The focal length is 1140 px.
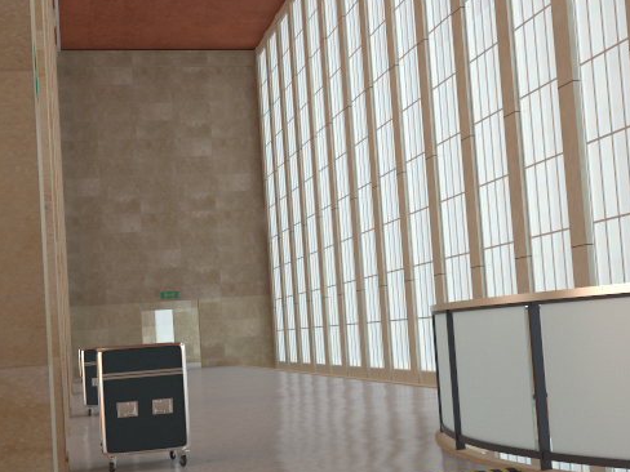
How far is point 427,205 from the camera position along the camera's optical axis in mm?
34754

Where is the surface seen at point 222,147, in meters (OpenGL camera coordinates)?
(-5.01, 4.84, -63.27)

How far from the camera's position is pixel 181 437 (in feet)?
46.8

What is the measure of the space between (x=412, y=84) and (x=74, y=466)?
22.7 metres

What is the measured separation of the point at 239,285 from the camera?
62716 millimetres

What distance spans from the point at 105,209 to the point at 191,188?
15.4 feet

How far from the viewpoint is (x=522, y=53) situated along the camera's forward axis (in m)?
26.9

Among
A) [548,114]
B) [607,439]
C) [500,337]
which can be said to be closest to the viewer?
[607,439]

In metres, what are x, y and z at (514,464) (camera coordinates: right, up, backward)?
(2.05, -2.36, -11.63)

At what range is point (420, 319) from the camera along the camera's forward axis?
3612 cm

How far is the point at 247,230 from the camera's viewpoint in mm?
63111

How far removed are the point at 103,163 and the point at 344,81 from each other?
71.8 feet

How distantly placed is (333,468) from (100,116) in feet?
169

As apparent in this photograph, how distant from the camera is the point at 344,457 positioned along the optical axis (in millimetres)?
13847

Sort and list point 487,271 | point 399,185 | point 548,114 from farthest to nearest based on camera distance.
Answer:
point 399,185 > point 487,271 > point 548,114

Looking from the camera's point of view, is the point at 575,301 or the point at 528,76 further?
the point at 528,76

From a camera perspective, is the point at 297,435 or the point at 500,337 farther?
the point at 297,435

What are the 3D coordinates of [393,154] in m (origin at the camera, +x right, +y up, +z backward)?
(2.62, 2.74, -38.16)

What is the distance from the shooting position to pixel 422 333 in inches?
1414

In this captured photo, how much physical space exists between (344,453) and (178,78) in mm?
50798

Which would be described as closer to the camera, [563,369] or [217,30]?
[563,369]

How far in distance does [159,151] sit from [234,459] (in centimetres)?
4911

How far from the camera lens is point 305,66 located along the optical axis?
51.5 m
